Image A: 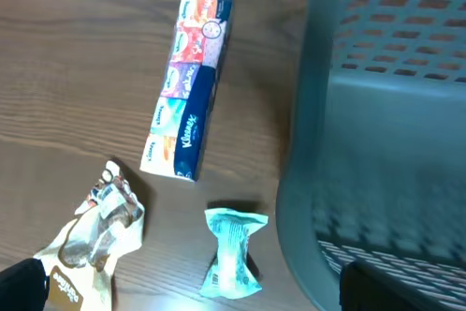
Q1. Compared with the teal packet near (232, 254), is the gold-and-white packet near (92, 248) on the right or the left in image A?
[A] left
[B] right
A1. [A]

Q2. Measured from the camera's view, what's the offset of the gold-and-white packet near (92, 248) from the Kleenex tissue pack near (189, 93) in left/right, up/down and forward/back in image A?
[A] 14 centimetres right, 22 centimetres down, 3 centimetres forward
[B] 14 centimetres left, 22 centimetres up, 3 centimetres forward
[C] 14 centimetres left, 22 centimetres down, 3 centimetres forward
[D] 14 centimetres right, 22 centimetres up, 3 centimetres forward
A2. [C]

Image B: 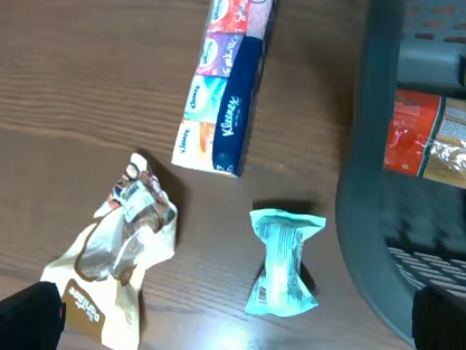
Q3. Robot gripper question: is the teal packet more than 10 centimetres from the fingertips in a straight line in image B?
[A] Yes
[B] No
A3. [A]

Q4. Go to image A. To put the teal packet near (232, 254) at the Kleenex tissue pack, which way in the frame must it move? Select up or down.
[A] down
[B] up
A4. [B]

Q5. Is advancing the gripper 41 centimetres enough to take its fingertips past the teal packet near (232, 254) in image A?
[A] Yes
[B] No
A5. [A]

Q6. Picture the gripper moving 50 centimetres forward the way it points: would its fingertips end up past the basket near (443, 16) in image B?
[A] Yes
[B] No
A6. [A]

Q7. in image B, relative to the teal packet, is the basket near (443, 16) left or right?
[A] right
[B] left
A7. [A]

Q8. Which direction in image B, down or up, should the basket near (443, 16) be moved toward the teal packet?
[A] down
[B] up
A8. [A]

